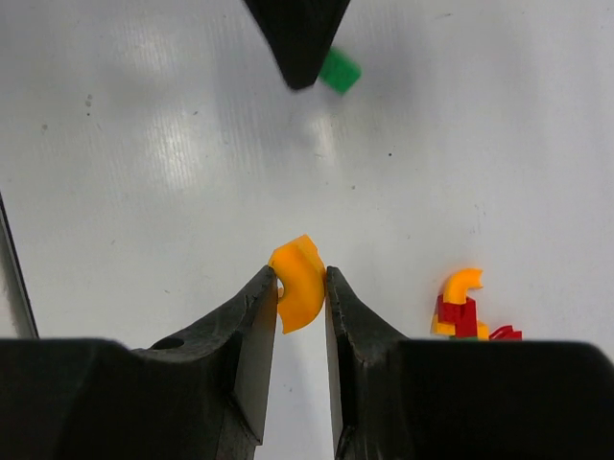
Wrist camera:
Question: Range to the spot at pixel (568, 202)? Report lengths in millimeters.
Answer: 332 mm.

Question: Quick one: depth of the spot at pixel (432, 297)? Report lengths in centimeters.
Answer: 33.1 cm.

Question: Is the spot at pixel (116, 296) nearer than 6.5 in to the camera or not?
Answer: No.

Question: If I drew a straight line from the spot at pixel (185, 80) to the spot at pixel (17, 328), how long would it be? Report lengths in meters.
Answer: 0.244 m.

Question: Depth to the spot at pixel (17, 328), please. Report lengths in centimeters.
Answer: 30.5 cm.

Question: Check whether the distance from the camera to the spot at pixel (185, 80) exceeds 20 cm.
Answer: Yes.

